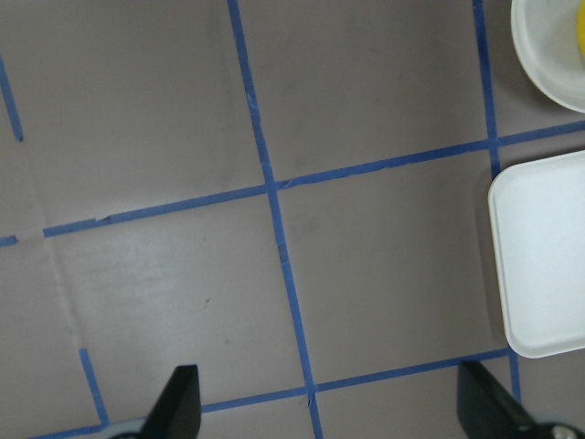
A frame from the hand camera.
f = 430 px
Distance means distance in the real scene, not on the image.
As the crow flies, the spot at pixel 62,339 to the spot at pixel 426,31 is 51.2 centimeters.
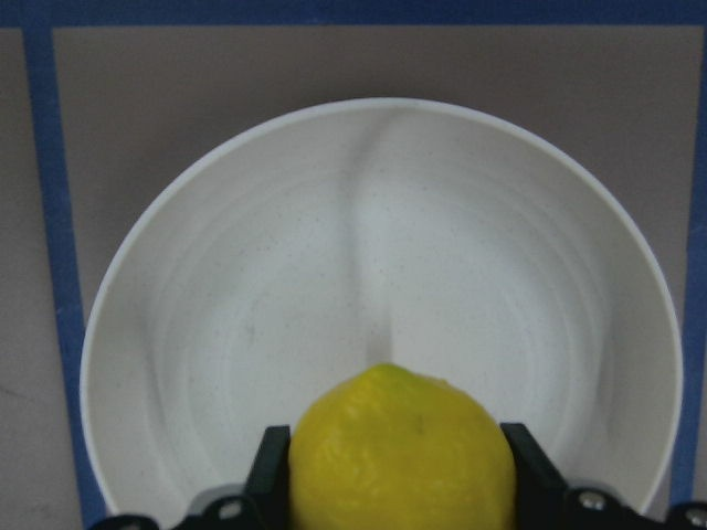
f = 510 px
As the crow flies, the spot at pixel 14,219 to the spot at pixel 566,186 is 18.9 centimeters.
